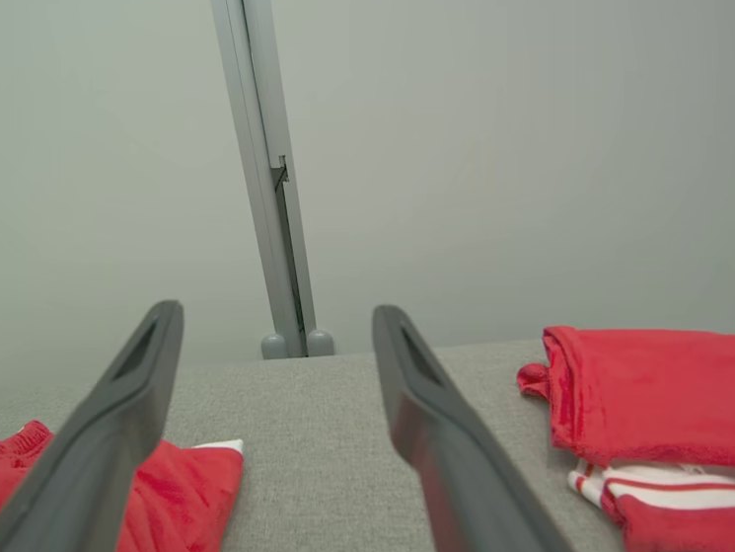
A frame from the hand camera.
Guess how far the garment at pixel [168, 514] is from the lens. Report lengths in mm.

about 206 millimetres

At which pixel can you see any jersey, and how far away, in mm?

[730, 414], 277 millimetres

